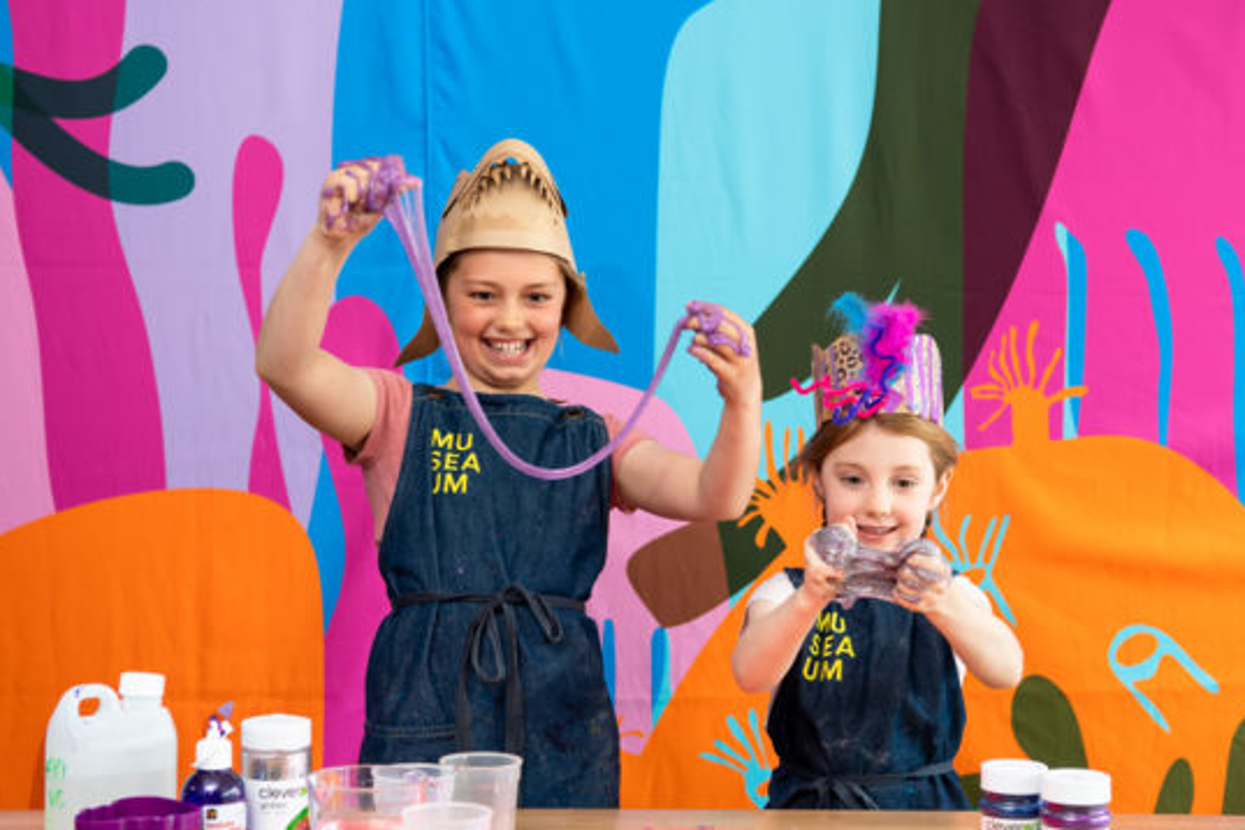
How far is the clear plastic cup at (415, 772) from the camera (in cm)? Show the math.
Opposite edges: (374, 783), (454, 783)
Actual span ~ 7.7 cm
Span in pixels = 454 - 374 = 80 px
Focal length ~ 1270 px
Depth = focal length * actual span / span in pixels = 1270 * 7.7 / 80 = 122.2 cm
